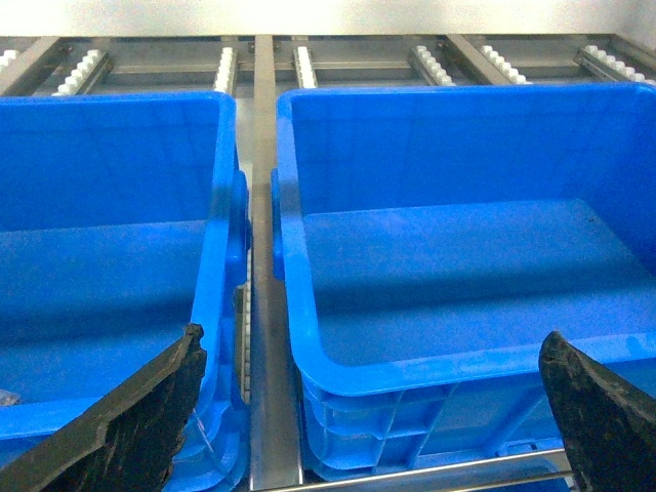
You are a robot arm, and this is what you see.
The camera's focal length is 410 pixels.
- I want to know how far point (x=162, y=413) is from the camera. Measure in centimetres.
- It's about 7.9 cm away.
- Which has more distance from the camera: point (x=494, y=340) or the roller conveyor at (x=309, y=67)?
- The roller conveyor at (x=309, y=67) is further away.
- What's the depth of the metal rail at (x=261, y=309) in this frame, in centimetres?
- Roughly 40.5 cm from the viewpoint.
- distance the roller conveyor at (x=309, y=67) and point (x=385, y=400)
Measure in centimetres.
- roughly 83.3 cm
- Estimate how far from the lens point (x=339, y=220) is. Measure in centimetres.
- About 51.5 cm.
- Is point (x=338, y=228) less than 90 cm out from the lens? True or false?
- True.
